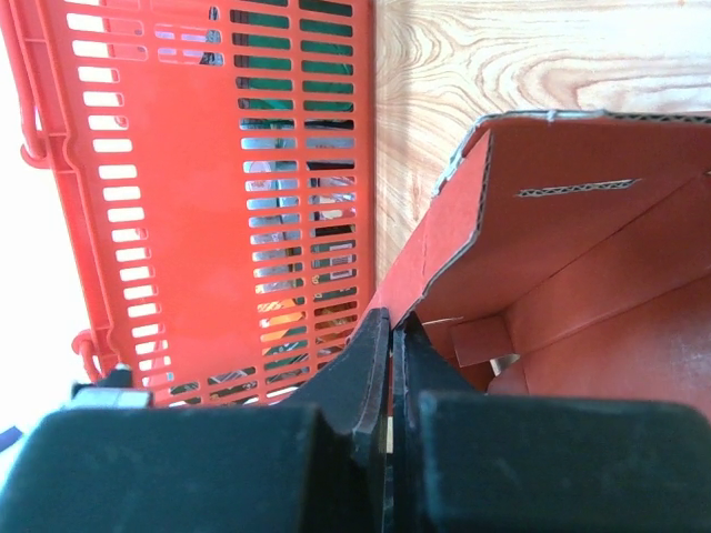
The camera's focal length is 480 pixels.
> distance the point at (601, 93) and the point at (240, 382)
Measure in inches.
15.0
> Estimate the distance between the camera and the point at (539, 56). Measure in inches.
7.2
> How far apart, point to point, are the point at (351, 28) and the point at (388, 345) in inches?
13.0
